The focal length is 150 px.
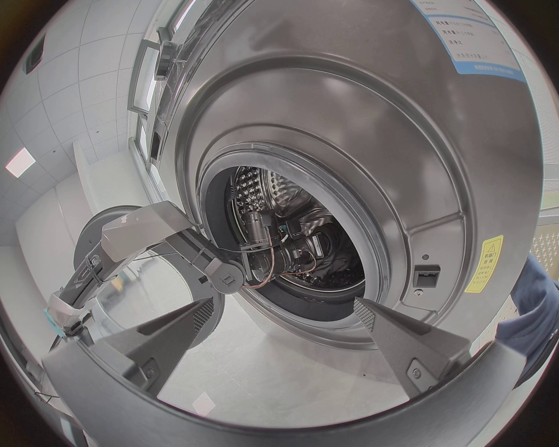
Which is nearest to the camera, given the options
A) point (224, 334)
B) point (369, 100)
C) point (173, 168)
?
point (369, 100)

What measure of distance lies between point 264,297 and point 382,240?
287mm

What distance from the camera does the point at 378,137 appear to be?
0.233 feet

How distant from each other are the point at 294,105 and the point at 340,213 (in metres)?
0.085

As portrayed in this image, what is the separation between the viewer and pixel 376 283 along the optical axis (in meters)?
0.120

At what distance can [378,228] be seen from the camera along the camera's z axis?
10.1 cm

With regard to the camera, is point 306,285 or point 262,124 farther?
point 306,285

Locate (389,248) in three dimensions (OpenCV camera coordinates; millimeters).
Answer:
(86, 21, 102)

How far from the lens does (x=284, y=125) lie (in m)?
0.103

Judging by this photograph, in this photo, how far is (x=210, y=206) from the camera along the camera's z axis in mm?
255

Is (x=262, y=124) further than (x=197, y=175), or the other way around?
(x=197, y=175)

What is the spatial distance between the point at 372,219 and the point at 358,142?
0.181 ft

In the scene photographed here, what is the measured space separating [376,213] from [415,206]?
2.7 centimetres

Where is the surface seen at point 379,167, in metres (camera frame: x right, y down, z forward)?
(0.062, -0.035, 0.081)

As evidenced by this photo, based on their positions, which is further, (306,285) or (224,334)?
(224,334)

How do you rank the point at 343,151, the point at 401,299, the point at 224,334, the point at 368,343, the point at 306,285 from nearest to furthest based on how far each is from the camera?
the point at 343,151
the point at 401,299
the point at 368,343
the point at 306,285
the point at 224,334

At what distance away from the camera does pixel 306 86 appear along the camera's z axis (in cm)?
7.5

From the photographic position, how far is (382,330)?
6.0 centimetres

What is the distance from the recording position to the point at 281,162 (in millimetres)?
115

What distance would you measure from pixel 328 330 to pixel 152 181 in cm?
397.0

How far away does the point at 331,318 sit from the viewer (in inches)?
8.40

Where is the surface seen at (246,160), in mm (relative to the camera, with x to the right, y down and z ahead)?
(-32, -60, 135)

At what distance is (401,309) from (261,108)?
23.3cm
